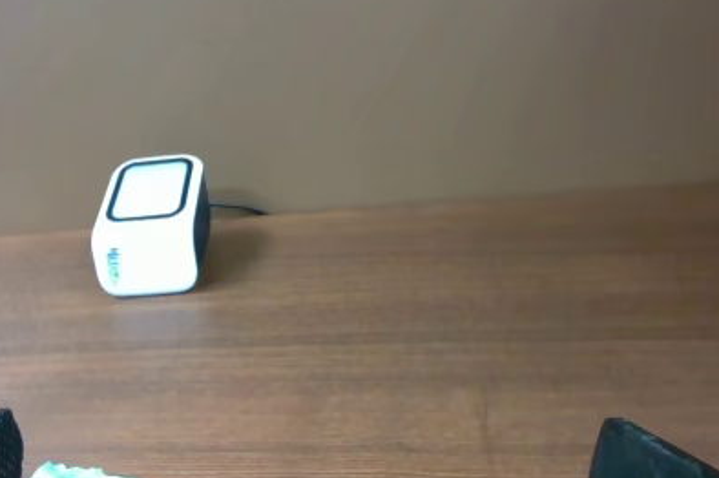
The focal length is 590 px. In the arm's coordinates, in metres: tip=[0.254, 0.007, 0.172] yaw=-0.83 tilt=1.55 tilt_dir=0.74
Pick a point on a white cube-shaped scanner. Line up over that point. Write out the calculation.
White cube-shaped scanner: at (150, 227)
Spot straight below the gripper: below the picture
Error right in the picture ≈ -0.148 m
Error up in the picture ≈ 0.379 m
Picture right, in the arm's axes = (cos(yaw), sin(yaw)) = (cos(-0.83), sin(-0.83)) = (0.675, -0.738)
Picture up, in the arm's axes = (-sin(yaw), cos(yaw)) = (0.738, 0.675)
Move = error right · picture right + error up · picture up = -0.148 · (0.675, -0.738) + 0.379 · (0.738, 0.675) = (0.180, 0.365) m
Target = tip + move = (0.254, 0.007) + (0.180, 0.365) = (0.434, 0.372) m
Distance to move = √(0.180² + 0.365²) = 0.407 m
Lined up already (within 0.02 m)? 0.407 ≥ 0.02, so no
